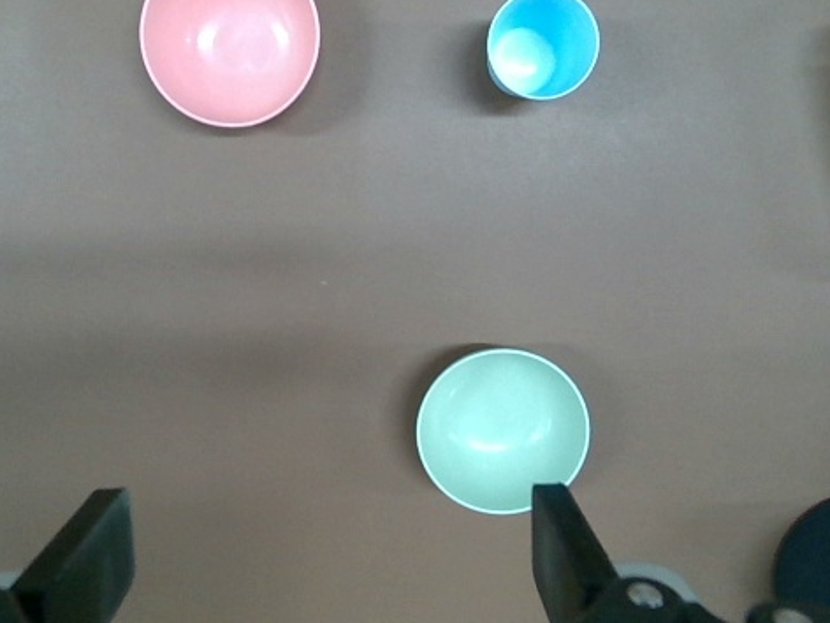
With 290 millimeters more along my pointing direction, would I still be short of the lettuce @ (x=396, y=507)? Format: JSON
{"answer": null}
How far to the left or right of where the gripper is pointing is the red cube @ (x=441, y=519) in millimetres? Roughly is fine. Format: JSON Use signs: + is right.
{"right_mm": null}
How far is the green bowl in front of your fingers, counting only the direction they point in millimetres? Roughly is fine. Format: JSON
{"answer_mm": 396}
